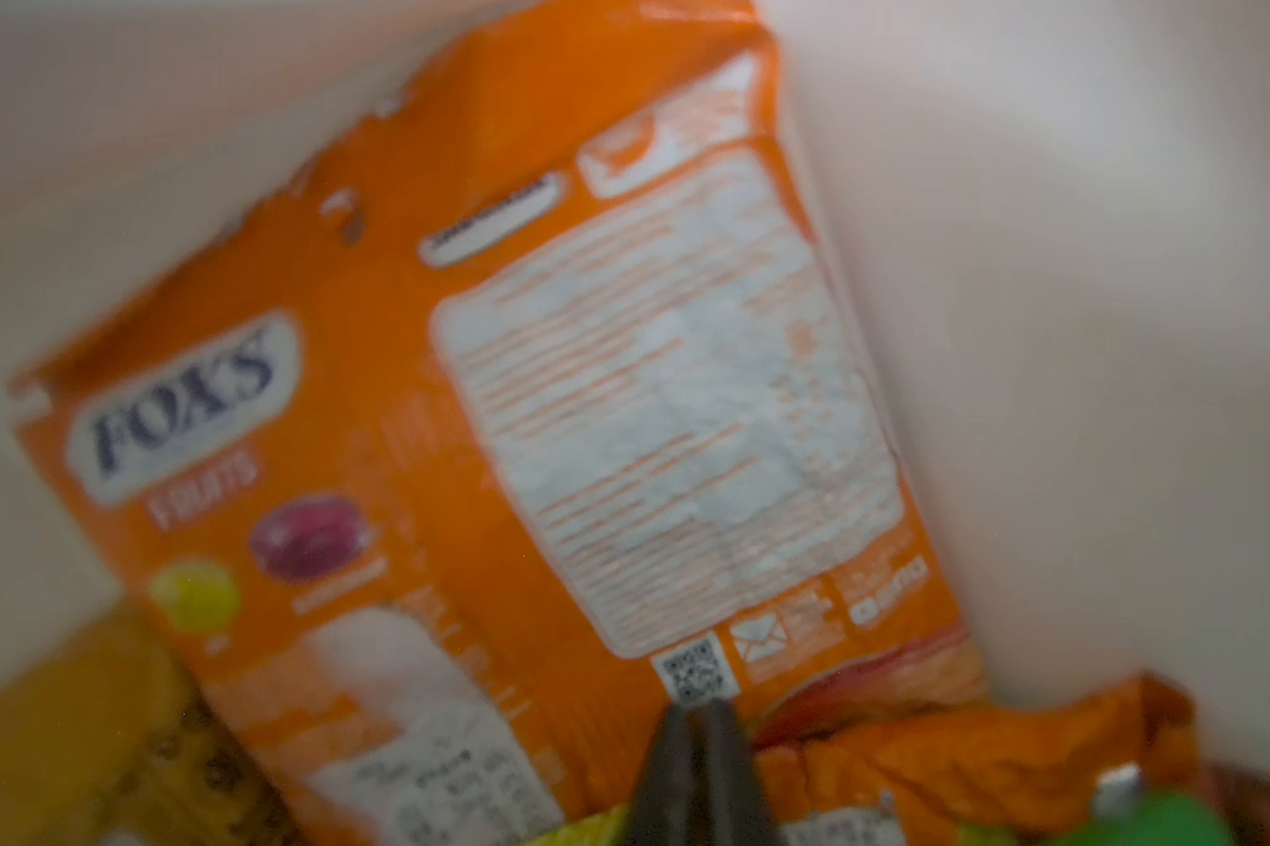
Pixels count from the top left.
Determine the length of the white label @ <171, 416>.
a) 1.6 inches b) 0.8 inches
a
